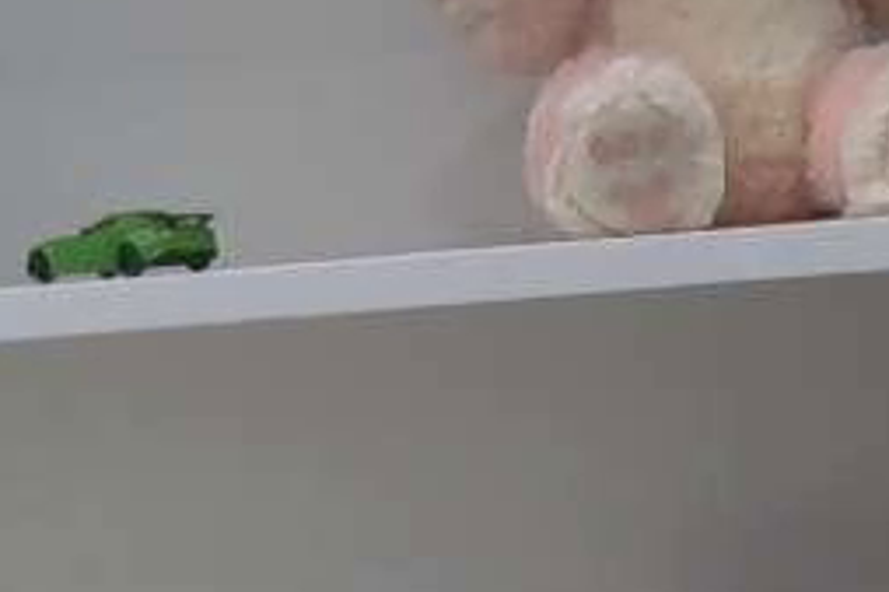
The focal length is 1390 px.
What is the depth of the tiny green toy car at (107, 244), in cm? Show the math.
Real size ≈ 7.5 cm
Opposite edges: (31, 251), (216, 236)
Apparent size = √((216 - 31)² + (251 - 236)²) = 186 px
Distance = focal length × real size / apparent size = 1390 × 7.5 / 186 = 56.0 cm
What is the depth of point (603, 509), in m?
0.728
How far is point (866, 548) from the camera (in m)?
0.731
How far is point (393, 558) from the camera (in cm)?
73.2
